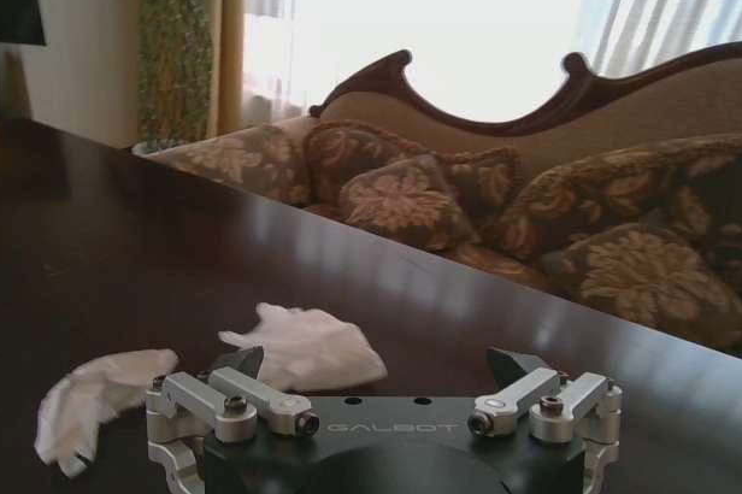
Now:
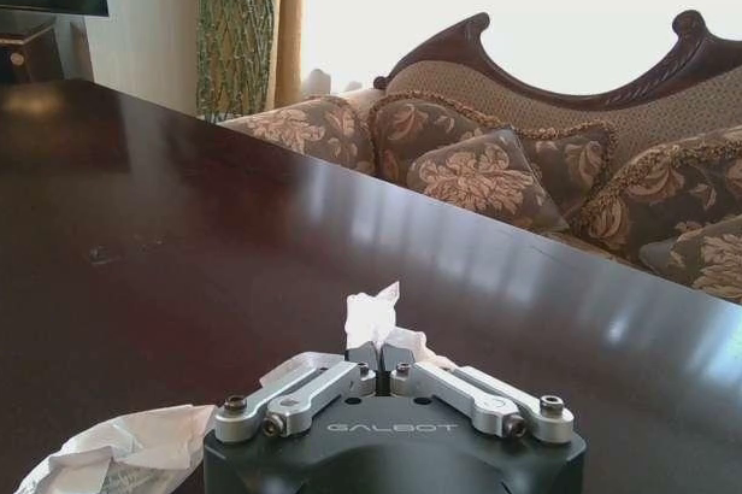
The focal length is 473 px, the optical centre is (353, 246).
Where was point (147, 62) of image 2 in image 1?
[87, 89]
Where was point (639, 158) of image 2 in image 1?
[538, 178]
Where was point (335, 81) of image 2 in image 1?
[276, 106]
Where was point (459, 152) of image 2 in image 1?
[385, 175]
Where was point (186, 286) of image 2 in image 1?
[124, 288]
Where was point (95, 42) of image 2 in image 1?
[32, 70]
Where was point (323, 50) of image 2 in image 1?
[265, 78]
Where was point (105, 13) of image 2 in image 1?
[42, 42]
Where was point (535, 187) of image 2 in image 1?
[451, 206]
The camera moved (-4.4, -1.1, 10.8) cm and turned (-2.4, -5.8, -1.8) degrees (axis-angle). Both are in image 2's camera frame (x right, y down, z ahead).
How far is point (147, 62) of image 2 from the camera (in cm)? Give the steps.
Same point in image 1: (87, 89)
Lens distortion: small
Corrected for the turn = (87, 89) rotated by (2.4, 5.8, 1.8) degrees = (149, 68)
Disparity in y = 68 - 62 = 6 px, too small to triangulate
Depth ~ 242.6 cm
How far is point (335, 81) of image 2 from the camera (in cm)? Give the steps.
Same point in image 1: (276, 106)
Lens distortion: small
Corrected for the turn = (276, 106) rotated by (2.4, 5.8, 1.8) degrees = (329, 84)
Disparity in x = 329 - 335 = -6 px, too small to triangulate
Depth ~ 250.3 cm
